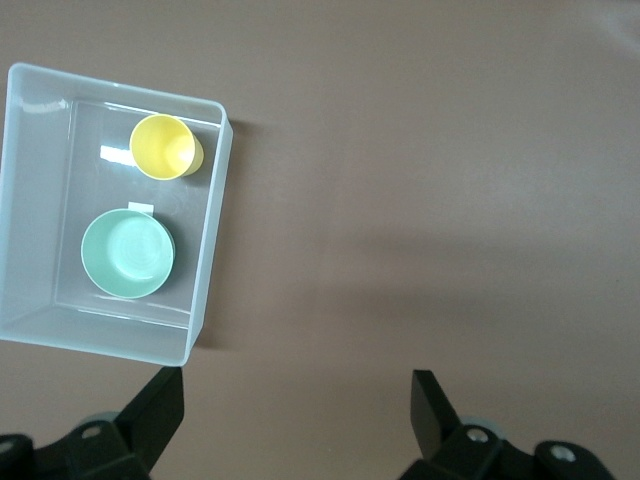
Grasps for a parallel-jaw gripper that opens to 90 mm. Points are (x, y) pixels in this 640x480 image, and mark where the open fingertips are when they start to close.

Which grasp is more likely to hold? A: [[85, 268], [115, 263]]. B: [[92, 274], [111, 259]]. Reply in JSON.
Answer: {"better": "A", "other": "blocked"}

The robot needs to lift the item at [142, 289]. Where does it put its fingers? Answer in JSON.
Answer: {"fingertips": [[88, 283], [123, 267]]}

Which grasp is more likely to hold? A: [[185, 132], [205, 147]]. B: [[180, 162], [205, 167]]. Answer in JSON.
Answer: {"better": "B", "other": "slips"}

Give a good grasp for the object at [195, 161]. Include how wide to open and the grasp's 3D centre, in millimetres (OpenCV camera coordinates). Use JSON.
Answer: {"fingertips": [[182, 160], [202, 170]], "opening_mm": 28, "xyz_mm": [-167, -101, 494]}

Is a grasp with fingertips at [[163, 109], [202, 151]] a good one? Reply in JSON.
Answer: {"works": false, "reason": "blocked"}

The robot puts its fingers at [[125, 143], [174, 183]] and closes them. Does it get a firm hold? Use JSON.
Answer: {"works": true}

